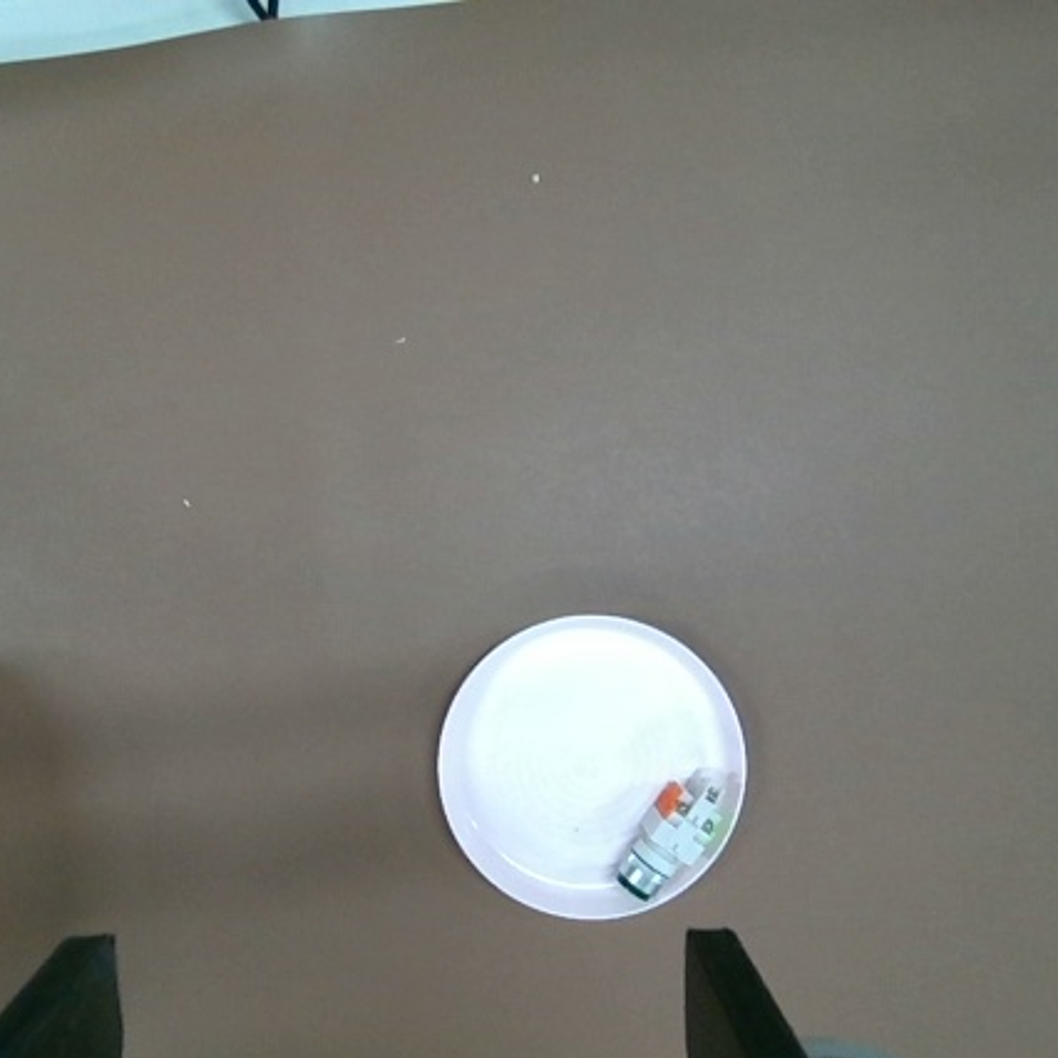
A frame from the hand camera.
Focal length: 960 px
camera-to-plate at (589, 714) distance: 589 mm
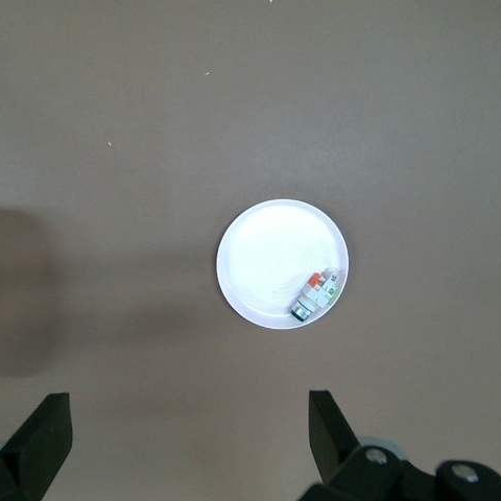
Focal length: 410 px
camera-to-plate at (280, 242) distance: 575 mm
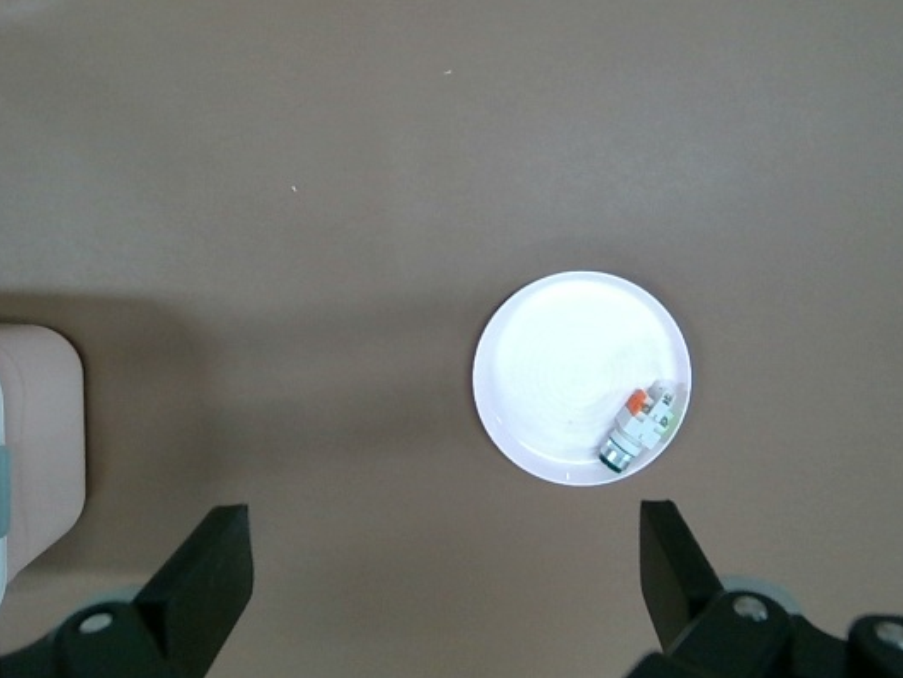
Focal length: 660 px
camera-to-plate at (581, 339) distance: 570 mm
